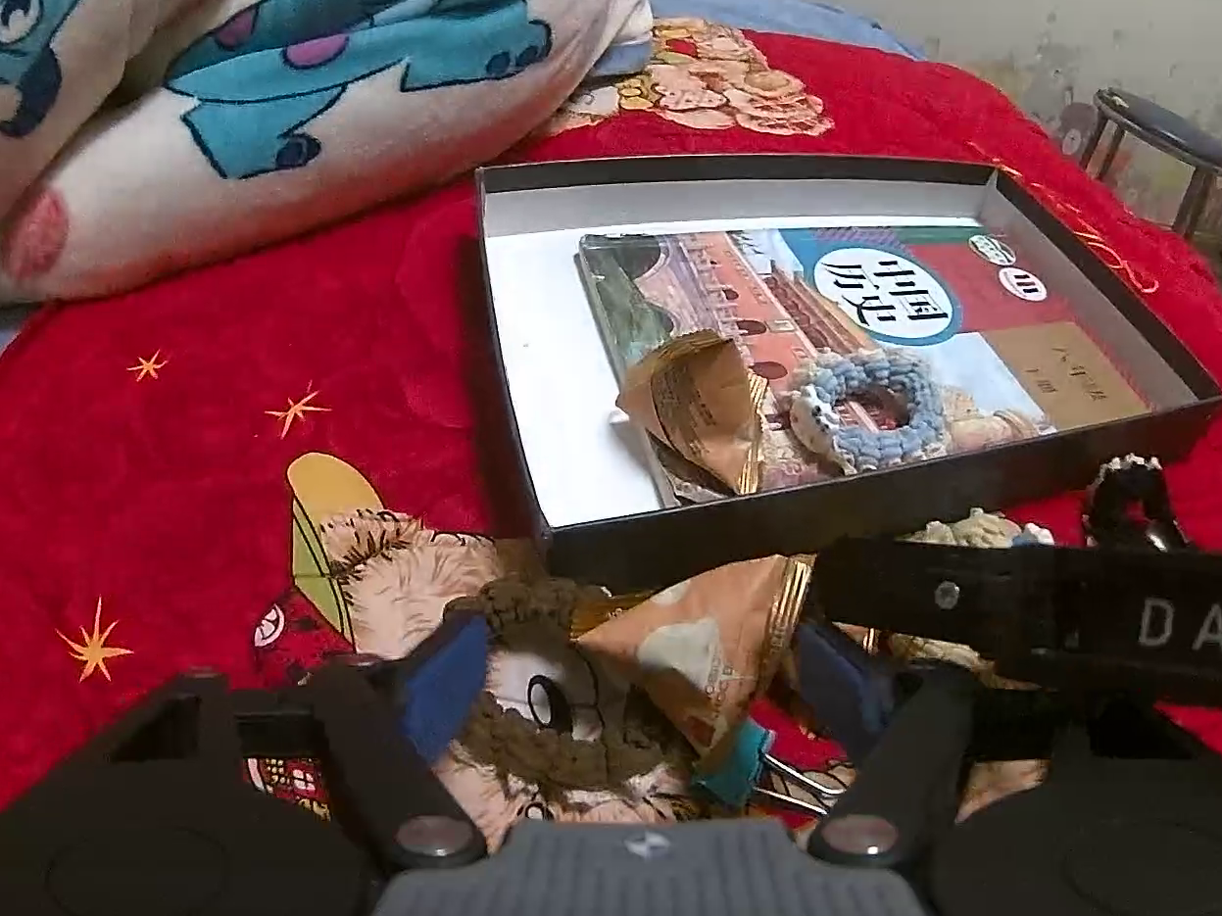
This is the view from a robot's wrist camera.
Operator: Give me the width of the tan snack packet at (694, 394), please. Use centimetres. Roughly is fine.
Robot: ~5 centimetres
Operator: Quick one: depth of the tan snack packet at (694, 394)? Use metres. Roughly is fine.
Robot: ~0.23 metres
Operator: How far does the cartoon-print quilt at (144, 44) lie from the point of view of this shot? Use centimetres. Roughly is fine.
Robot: ~26 centimetres
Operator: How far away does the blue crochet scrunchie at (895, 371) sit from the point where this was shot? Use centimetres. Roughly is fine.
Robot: ~27 centimetres
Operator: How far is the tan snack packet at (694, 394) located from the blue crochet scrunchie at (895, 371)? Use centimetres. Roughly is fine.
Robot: ~9 centimetres
